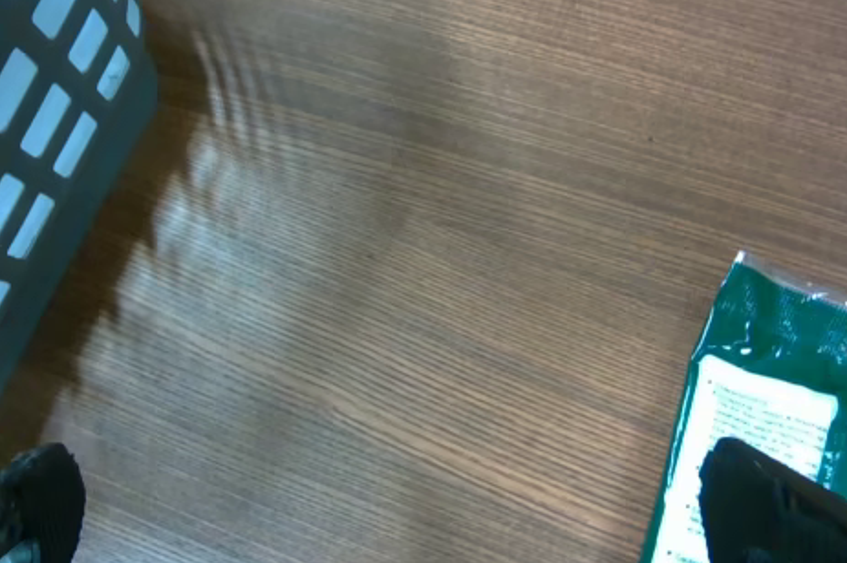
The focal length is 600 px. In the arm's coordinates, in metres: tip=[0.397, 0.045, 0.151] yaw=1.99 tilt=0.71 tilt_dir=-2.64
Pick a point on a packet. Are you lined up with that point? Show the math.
Packet: at (827, 381)
Where the gripper would land, going straight down: (415, 441)
Gap right in the picture ~ 0.164 m
Gap up in the picture ~ 0.024 m
Picture right, in the arm's axes = (cos(yaw), sin(yaw)) = (cos(1.99), sin(1.99)) = (-0.407, 0.913)
Picture up, in the arm's axes = (-sin(yaw), cos(yaw)) = (-0.913, -0.407)
Move = gap right * picture right + gap up * picture up = 0.164 * (-0.407, 0.913) + 0.024 * (-0.913, -0.407) = (-0.089, 0.140) m
Target = tip + move = (0.397, 0.045) + (-0.089, 0.140) = (0.308, 0.185) m
Length of the move = sqrt((-0.089)**2 + 0.140**2) = 0.166 m
Lined up (within 0.02 m)? 0.166 >= 0.02, so no
